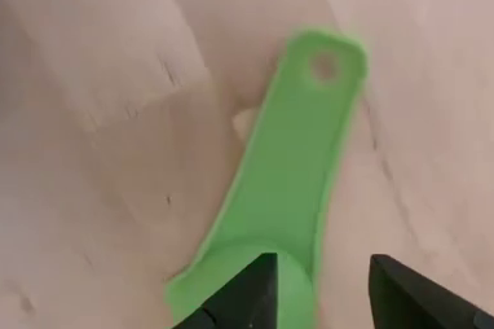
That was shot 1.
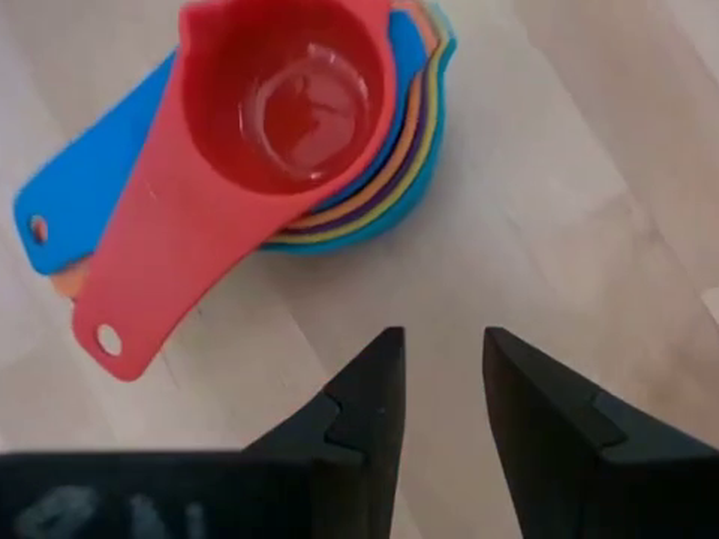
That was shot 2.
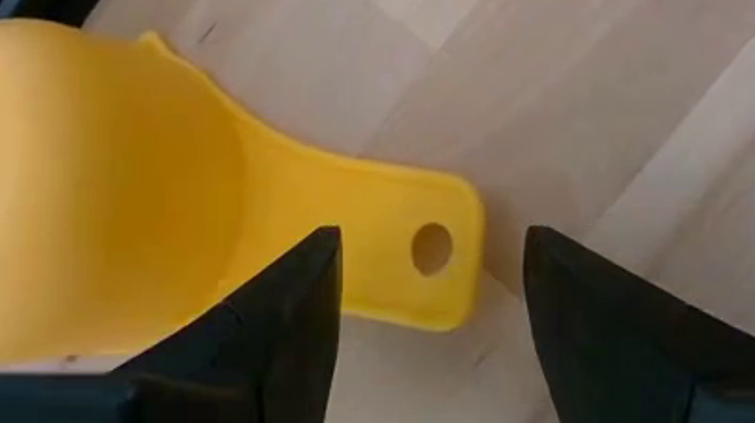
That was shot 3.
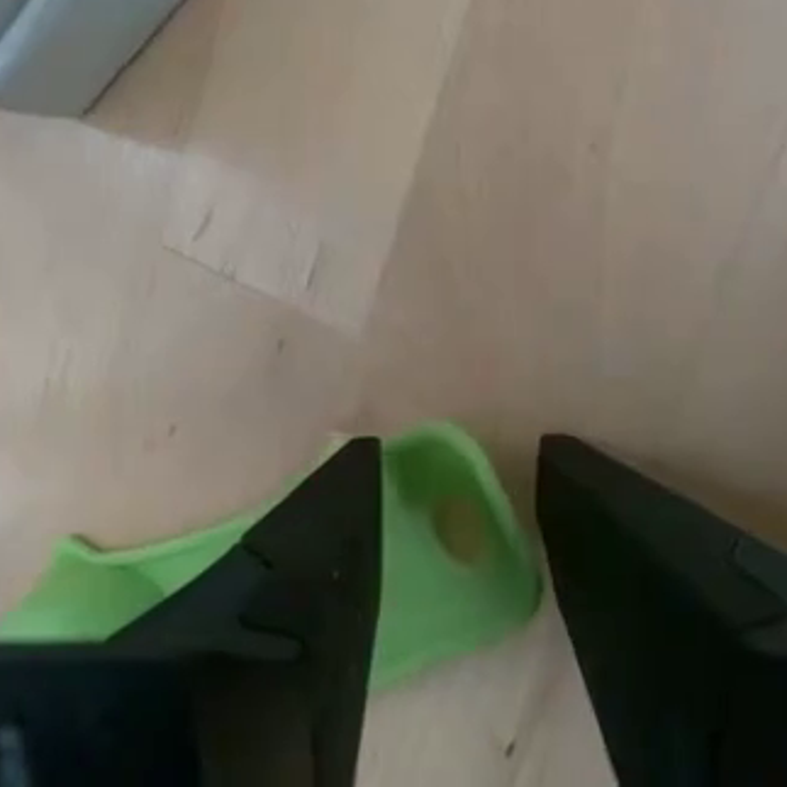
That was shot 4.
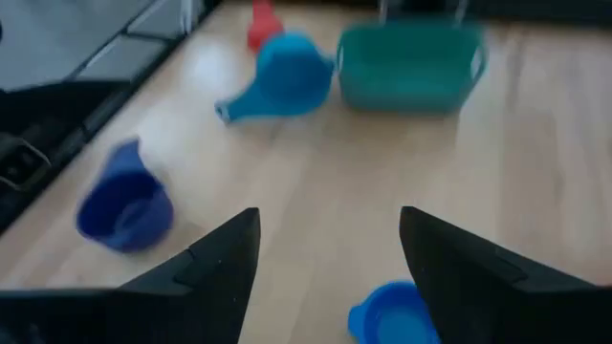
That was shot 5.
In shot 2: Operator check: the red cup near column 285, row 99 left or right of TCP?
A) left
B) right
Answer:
A)
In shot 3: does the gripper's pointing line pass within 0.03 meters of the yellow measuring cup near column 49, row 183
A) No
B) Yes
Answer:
A)
